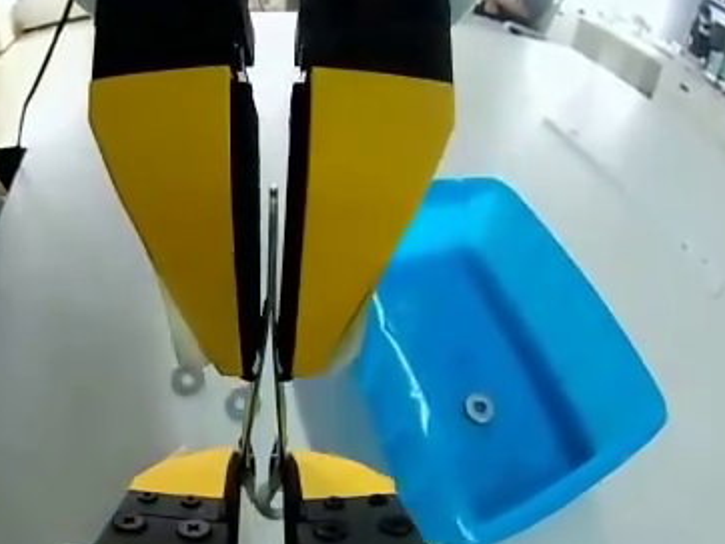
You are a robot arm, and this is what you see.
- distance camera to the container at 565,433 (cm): 18.9
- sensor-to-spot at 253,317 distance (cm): 6.5
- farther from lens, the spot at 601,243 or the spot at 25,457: spot at 601,243
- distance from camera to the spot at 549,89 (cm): 59.2
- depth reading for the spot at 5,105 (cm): 171.3
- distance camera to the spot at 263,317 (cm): 7.0
